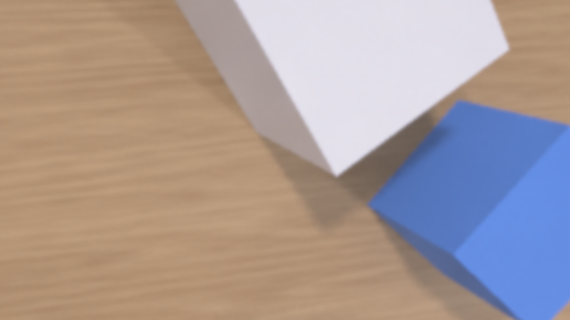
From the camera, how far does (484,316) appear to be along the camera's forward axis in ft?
0.812

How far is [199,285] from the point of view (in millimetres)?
196

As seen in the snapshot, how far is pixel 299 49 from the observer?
0.441ft

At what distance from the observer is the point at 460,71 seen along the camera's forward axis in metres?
0.152

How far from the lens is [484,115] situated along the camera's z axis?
0.666 feet

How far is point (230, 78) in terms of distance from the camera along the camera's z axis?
0.174m
